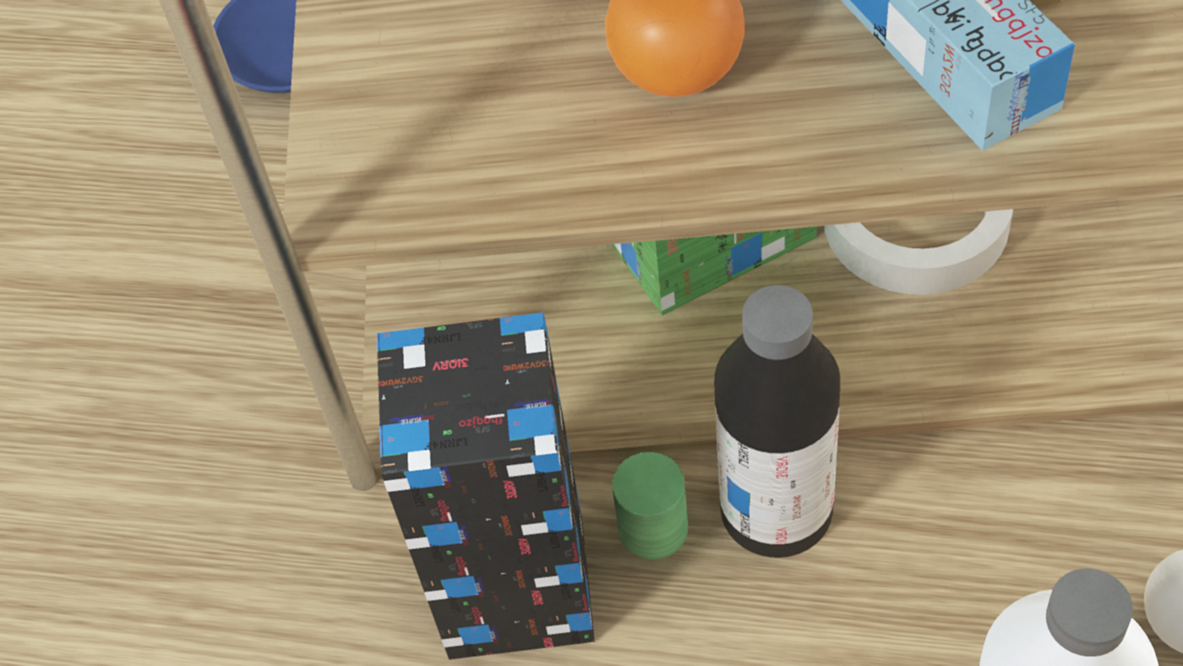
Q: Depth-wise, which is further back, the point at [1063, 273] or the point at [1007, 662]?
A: the point at [1063, 273]
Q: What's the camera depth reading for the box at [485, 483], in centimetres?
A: around 74.5 cm
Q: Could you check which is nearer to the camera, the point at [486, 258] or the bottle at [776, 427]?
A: the bottle at [776, 427]
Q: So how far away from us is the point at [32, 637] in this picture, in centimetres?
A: around 91.0 cm
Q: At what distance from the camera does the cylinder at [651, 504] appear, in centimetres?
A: around 86.9 cm
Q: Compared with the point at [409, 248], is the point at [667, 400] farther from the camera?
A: yes
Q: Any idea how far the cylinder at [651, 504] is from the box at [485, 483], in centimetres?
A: around 14.5 cm
